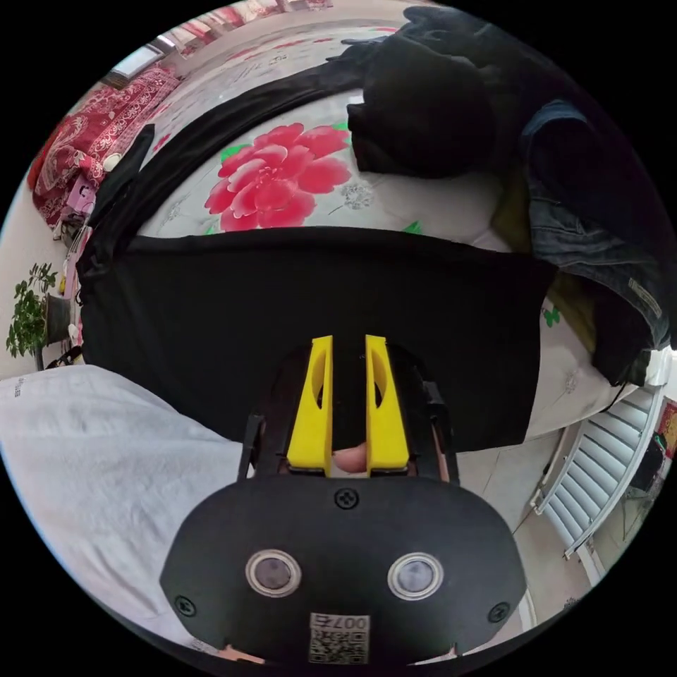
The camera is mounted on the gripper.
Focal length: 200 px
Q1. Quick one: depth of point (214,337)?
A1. 22.7 cm

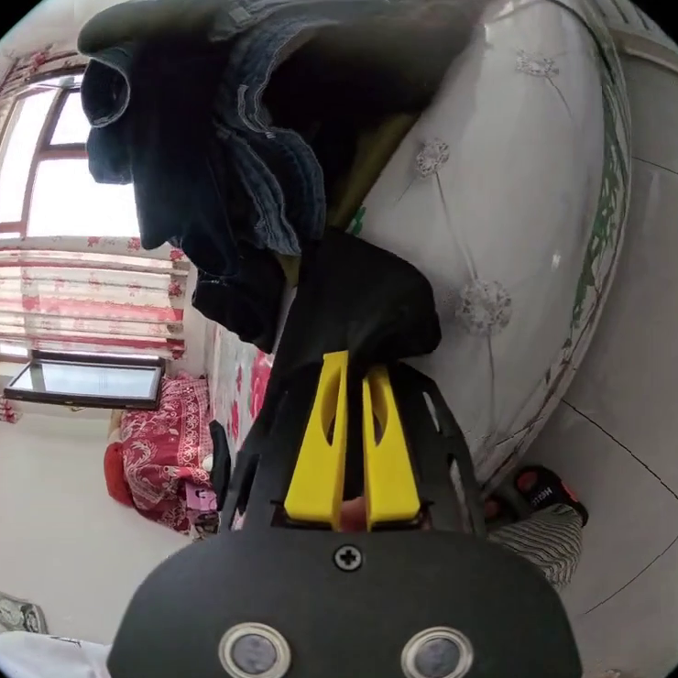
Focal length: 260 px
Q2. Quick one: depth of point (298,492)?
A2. 6.0 cm

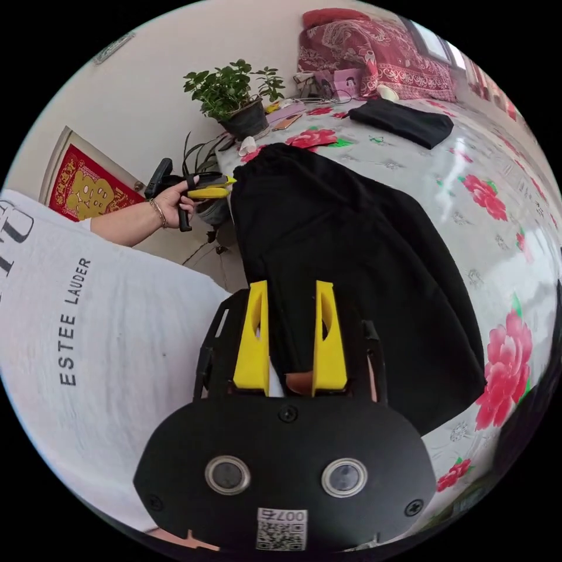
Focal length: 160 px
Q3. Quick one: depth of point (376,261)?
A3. 25.3 cm

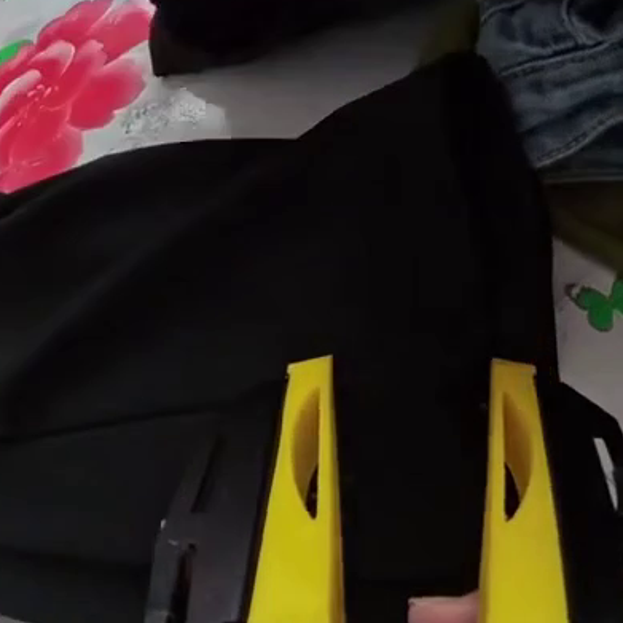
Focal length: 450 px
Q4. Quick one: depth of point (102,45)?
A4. 35.0 cm

